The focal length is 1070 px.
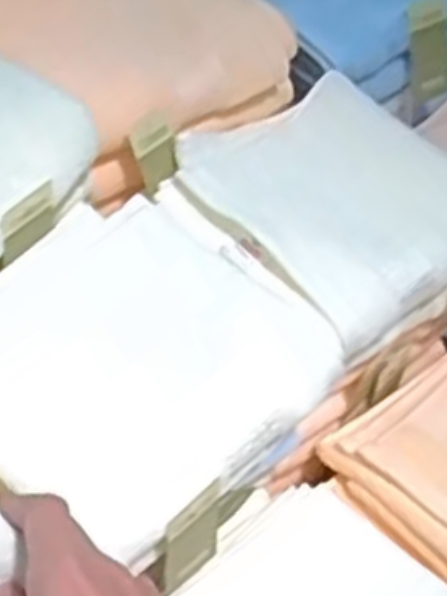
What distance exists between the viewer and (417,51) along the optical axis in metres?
0.85

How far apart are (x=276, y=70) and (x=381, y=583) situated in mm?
344

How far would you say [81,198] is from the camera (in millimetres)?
662

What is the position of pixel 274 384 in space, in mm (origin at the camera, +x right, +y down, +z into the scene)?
(29, 49, 608)

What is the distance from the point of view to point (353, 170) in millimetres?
715

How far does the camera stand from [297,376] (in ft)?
1.99

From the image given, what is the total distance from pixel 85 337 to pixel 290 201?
155 millimetres

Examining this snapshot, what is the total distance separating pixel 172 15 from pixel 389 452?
0.32m

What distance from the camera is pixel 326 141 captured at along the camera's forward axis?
73.4 centimetres

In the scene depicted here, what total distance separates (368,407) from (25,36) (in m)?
0.35

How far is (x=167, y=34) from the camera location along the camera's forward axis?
0.71 metres

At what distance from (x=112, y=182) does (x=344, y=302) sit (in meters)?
0.18

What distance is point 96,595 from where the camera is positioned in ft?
1.47

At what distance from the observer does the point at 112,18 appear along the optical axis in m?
0.71

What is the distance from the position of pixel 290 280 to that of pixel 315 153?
124mm

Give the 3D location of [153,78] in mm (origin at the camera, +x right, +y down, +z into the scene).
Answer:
(-47, -145, 706)

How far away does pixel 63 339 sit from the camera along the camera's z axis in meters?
0.63

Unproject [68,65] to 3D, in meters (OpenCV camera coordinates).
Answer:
(-0.101, -0.152, 0.697)
